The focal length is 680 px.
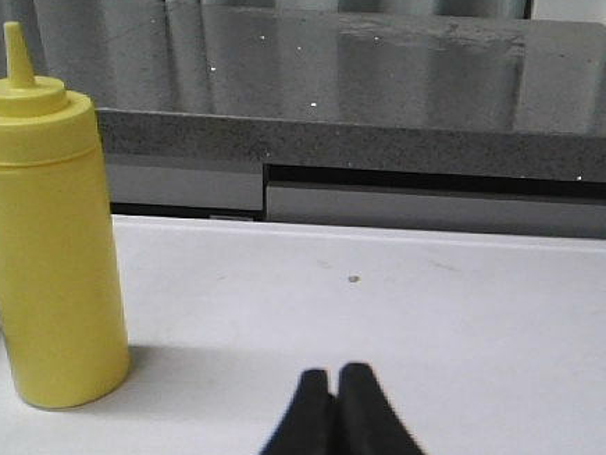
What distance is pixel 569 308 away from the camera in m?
0.48

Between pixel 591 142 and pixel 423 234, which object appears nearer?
pixel 591 142

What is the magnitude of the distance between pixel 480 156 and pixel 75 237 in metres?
0.34

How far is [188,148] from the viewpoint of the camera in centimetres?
57.5

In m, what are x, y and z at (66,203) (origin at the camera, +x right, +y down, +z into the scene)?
(-0.109, -0.011, 0.322)

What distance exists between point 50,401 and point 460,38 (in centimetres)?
73.6

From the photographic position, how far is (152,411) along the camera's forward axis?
376mm

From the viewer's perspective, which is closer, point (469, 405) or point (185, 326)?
point (469, 405)

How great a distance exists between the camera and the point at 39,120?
316mm

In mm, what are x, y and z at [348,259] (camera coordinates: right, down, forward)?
(36, 25, 541)

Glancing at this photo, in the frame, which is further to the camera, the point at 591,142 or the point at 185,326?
the point at 591,142

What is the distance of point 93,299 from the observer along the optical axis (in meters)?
0.35

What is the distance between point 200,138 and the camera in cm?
57.0

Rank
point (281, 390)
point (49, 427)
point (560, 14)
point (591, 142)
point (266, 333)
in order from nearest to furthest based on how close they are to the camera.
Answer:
point (49, 427), point (281, 390), point (266, 333), point (591, 142), point (560, 14)

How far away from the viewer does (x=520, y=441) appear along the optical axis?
14.03 inches

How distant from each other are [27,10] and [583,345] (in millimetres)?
882

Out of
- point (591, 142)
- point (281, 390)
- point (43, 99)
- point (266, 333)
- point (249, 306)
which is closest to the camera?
point (43, 99)

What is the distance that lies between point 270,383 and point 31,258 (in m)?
0.15

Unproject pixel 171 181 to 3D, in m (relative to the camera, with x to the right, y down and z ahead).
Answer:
(-0.115, -0.040, 0.609)

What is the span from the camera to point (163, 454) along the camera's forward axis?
34.7cm

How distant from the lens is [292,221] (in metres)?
0.61

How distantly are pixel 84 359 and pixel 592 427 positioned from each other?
273mm

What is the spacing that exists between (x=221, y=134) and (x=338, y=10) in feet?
2.08
